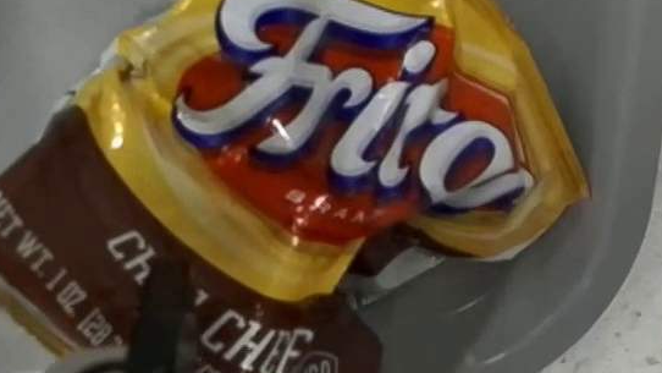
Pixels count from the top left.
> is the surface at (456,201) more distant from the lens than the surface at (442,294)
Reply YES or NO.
NO
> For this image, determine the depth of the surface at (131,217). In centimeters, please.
about 17.9 cm
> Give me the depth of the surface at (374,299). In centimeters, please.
about 23.3 cm
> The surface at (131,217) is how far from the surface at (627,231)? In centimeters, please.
about 12.8 cm
